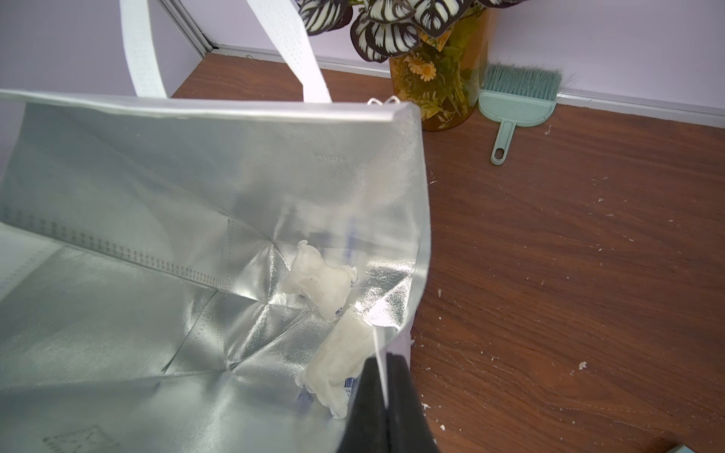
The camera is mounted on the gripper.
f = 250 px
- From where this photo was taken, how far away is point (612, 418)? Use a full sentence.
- The camera sees point (612, 418) at a depth of 0.254 m.
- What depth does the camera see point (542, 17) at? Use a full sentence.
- In camera coordinates, point (542, 17) has a depth of 0.369 m.
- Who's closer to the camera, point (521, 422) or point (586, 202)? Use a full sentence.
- Comparing point (521, 422) and point (586, 202), the smaller distance from the camera belongs to point (521, 422).
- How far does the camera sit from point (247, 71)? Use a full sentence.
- In this image, the depth of point (247, 71) is roughly 0.618 m.
